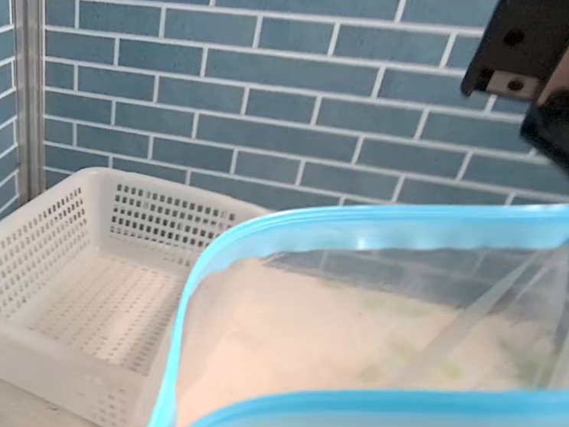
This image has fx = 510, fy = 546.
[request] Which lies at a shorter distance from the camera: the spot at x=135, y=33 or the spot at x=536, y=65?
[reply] The spot at x=536, y=65, by the look of it.
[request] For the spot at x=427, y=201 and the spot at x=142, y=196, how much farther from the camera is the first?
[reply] Roughly 13 centimetres farther from the camera.
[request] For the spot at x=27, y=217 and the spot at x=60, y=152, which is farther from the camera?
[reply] The spot at x=60, y=152, by depth.
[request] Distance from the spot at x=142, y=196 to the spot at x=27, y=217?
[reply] Close to 18 centimetres.
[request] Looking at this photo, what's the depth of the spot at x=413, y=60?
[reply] I'd say 74 centimetres.
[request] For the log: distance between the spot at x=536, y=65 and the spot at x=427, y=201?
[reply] ~56 centimetres
